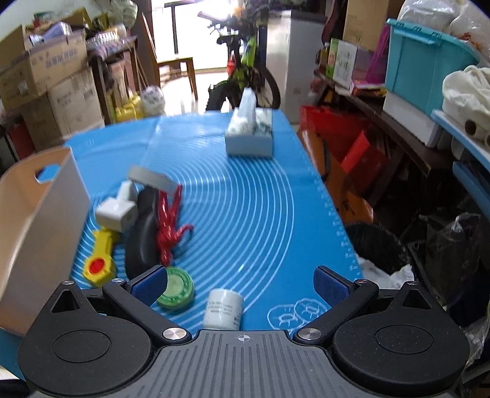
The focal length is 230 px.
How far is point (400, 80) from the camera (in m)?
0.521
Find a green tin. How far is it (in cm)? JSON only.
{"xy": [176, 290], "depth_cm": 24.1}
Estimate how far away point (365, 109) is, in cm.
70.6
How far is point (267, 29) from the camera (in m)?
1.472
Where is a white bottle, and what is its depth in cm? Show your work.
Position in the image: (223, 309)
Edge pixels: (205, 306), (242, 314)
Apparent span = √((242 − 205)² + (314 − 306)²) = 38 px
True span ≈ 3.8 cm
Depth = focal length × true span / apparent span = 230 × 3.8 / 38 = 23.0 cm
